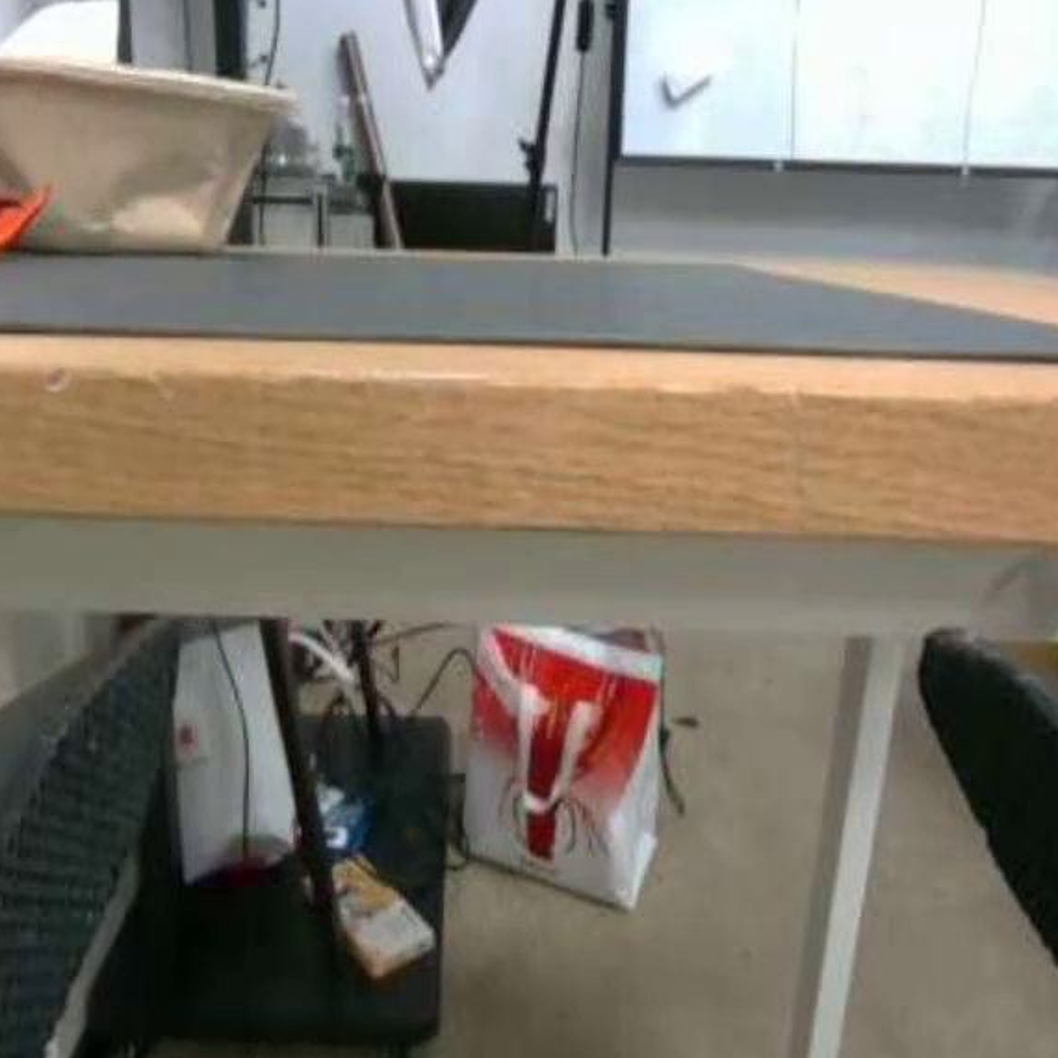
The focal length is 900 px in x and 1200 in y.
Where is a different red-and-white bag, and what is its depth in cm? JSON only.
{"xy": [561, 765], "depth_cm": 137.0}
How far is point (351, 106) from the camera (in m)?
2.601
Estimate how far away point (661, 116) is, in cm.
244.2
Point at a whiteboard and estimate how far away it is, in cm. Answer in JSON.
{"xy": [797, 51], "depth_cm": 238.9}
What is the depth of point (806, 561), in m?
0.163
